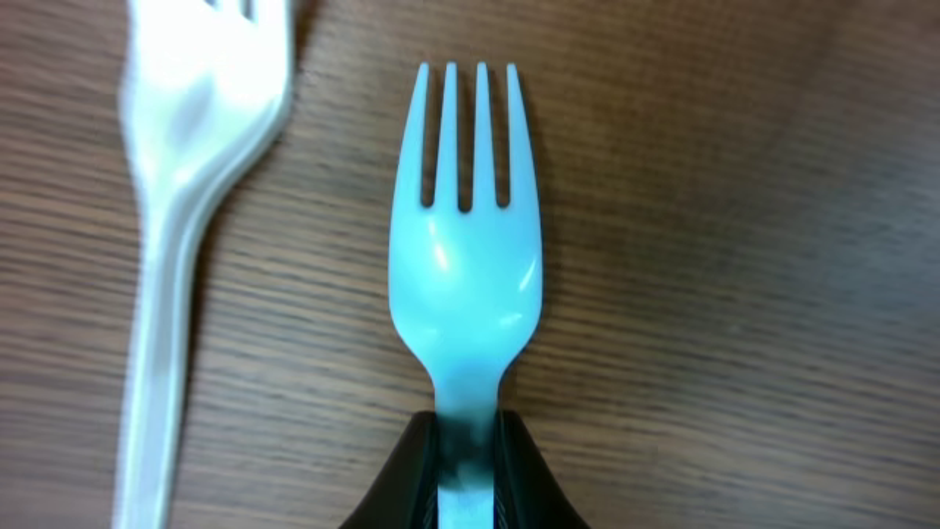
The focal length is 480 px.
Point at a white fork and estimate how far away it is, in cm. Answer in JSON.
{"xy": [464, 256], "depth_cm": 8.6}
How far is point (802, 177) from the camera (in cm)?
8.9
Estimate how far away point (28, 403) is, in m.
0.11
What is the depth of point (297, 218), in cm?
9.3
